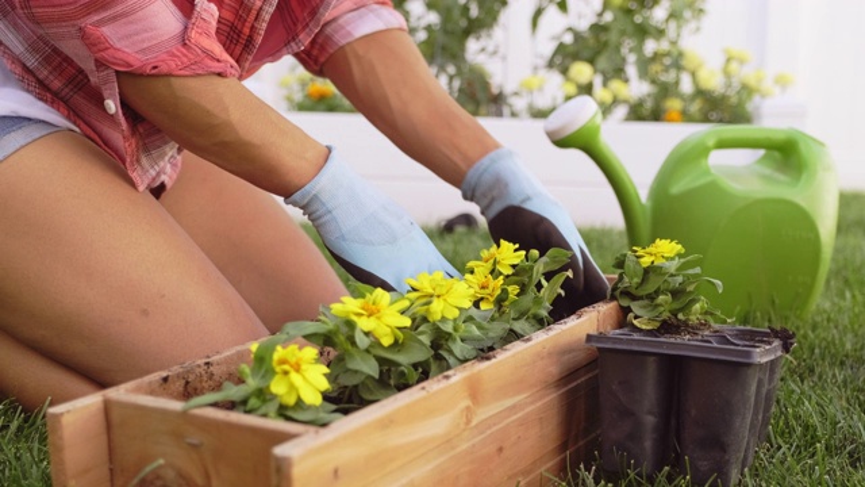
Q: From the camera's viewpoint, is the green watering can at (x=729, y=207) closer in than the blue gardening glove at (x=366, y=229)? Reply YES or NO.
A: NO
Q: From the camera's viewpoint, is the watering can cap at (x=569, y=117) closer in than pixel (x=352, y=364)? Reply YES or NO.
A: NO
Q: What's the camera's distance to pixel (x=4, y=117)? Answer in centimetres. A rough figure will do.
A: 143 centimetres
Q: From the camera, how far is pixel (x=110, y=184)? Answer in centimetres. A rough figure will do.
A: 142 centimetres
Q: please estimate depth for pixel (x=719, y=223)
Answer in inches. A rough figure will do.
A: 72 inches
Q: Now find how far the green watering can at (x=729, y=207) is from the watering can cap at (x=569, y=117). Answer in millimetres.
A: 246 millimetres
